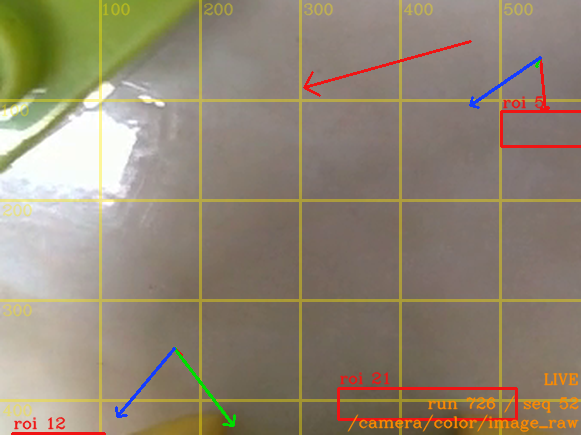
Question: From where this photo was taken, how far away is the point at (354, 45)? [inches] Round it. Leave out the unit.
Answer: 3

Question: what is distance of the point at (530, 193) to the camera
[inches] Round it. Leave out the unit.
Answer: 3

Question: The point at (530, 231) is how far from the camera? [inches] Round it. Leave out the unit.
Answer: 3

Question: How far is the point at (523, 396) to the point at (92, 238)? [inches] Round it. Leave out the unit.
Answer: 2

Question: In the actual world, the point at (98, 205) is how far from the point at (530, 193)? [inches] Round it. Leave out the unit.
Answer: 2

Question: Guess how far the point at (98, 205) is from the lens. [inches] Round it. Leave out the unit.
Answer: 3

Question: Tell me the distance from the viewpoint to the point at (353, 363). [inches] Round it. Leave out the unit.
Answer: 3

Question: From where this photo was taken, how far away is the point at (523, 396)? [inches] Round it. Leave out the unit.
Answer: 3

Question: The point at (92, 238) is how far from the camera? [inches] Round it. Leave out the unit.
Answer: 3

